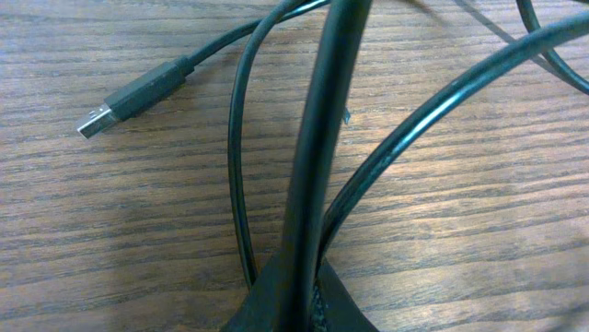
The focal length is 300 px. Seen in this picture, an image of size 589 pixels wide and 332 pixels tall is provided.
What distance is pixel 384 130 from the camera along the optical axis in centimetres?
12.8

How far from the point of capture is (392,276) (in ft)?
0.369

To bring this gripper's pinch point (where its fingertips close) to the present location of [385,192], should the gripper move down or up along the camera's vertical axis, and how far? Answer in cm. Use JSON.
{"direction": "up", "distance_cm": 2.3}

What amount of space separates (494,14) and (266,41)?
12.4 centimetres

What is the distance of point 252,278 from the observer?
10.3 centimetres

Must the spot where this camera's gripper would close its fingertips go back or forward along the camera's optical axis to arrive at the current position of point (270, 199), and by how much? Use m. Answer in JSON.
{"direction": "forward", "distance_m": 0.017}

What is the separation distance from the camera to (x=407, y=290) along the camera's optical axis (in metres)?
0.112

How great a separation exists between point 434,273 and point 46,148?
0.495ft

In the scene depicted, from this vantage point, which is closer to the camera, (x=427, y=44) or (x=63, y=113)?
(x=63, y=113)

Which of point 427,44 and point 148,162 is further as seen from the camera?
point 427,44

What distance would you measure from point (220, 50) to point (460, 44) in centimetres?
11.6

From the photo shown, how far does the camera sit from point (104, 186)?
0.344 ft

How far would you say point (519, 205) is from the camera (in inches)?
5.08

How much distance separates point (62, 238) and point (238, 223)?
0.191 ft

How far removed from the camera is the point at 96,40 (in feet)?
0.388

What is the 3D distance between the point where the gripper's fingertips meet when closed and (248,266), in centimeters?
1.8

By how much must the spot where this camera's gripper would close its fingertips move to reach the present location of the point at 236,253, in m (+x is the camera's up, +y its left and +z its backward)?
(0.003, 0.020, -0.011)

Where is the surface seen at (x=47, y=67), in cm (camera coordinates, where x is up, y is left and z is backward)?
(3.7, 9.5, -11.2)

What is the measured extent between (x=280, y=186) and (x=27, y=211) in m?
0.086

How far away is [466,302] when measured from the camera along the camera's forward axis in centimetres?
11.4

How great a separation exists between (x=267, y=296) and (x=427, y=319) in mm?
75

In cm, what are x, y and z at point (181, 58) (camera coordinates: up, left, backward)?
(4.3, 4.6, -11.9)

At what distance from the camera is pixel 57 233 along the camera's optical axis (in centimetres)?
9.9

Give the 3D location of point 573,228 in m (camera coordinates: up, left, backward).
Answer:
(-0.027, -0.122, -0.130)

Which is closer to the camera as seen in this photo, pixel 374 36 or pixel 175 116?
pixel 175 116
